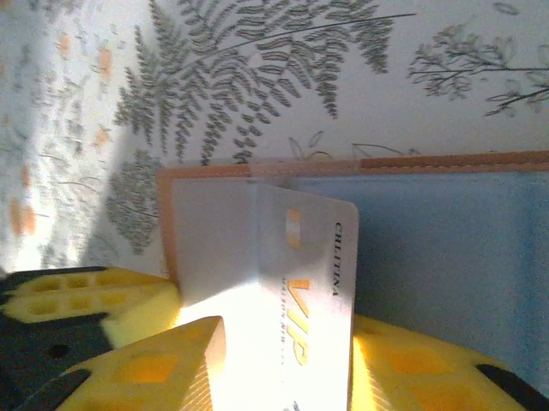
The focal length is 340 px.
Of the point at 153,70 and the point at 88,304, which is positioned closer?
the point at 88,304

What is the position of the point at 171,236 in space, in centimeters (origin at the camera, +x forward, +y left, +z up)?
(16.1, 5.1, -1.5)

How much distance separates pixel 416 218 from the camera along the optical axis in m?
0.09

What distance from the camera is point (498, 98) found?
80mm

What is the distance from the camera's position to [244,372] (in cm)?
13.4

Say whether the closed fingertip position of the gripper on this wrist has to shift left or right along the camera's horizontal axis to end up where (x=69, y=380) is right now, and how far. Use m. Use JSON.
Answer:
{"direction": "left", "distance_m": 0.039}

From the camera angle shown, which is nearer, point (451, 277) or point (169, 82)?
point (451, 277)

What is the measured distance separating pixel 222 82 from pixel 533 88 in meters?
0.10

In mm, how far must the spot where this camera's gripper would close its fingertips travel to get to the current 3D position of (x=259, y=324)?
32

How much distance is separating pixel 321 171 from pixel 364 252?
3.0cm

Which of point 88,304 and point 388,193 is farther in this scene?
point 88,304

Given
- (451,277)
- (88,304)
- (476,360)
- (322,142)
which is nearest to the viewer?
(476,360)

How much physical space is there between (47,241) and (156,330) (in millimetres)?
192

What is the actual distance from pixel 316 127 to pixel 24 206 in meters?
0.31

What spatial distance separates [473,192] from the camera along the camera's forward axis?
8.4cm

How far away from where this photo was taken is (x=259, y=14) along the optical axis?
12.2cm

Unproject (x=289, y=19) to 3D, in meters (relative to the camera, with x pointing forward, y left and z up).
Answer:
(0.114, -0.004, 0.064)

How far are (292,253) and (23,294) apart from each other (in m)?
0.11

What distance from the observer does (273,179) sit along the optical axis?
12.2cm

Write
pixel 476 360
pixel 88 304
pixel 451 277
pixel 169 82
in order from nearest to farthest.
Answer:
pixel 476 360
pixel 451 277
pixel 88 304
pixel 169 82

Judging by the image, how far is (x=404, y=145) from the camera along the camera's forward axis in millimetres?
95

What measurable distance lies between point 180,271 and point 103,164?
0.308 feet

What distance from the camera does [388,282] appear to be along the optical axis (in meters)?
0.10

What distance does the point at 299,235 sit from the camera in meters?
0.10

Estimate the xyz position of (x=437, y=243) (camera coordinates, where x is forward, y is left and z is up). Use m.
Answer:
(0.090, -0.043, -0.010)

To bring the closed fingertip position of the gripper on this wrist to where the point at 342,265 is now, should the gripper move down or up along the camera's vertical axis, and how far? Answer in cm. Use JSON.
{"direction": "up", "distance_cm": 2.1}

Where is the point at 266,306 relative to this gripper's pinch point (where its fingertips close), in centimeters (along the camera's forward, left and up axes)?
(2.4, 0.5, 0.0)
